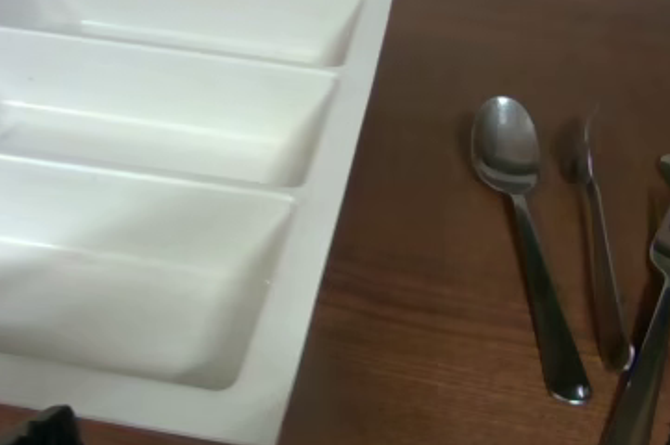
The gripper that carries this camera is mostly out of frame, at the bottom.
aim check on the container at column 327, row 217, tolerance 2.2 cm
no

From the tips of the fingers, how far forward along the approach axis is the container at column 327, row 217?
Looks like 15.4 cm.

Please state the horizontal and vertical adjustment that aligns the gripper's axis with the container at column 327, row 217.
Move the gripper 2.0 cm to the left and 3.2 cm down.

